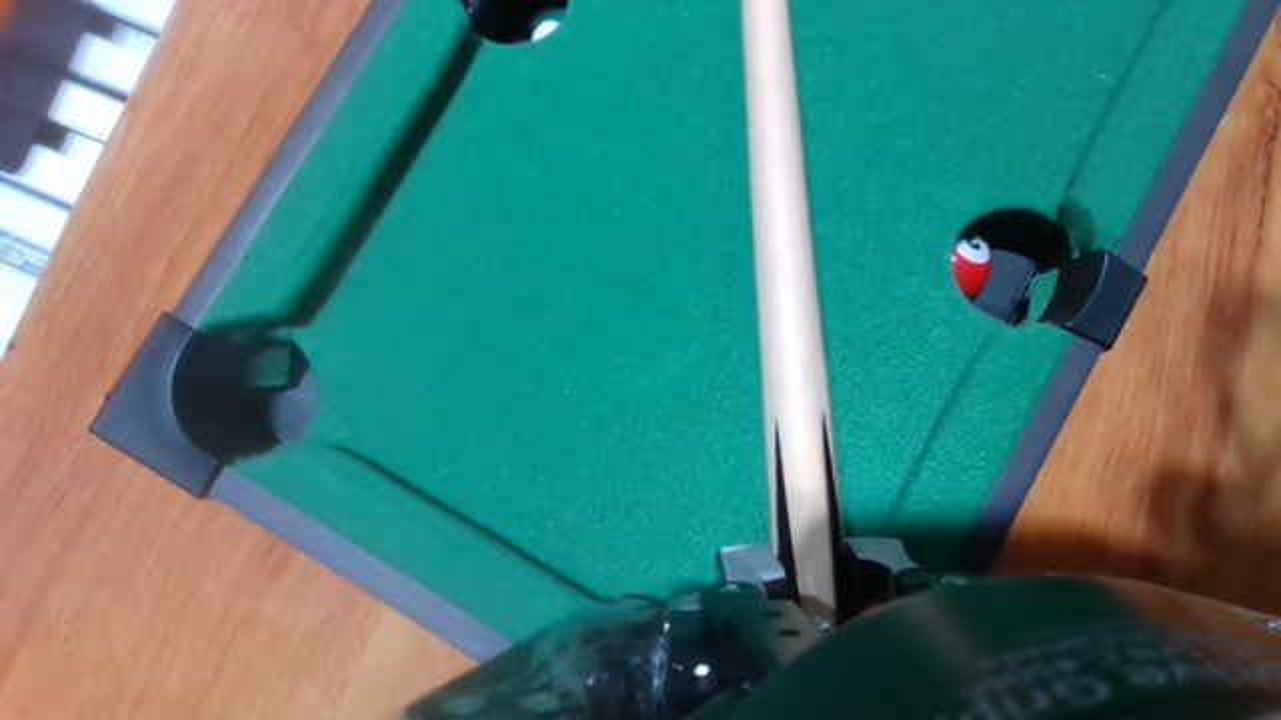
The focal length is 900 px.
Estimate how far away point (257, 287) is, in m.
0.26
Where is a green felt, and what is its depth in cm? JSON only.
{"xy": [531, 457], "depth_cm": 26.4}
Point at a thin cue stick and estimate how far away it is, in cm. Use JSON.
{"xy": [807, 531], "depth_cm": 17.1}
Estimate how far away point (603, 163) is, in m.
0.28
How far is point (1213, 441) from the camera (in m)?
0.31
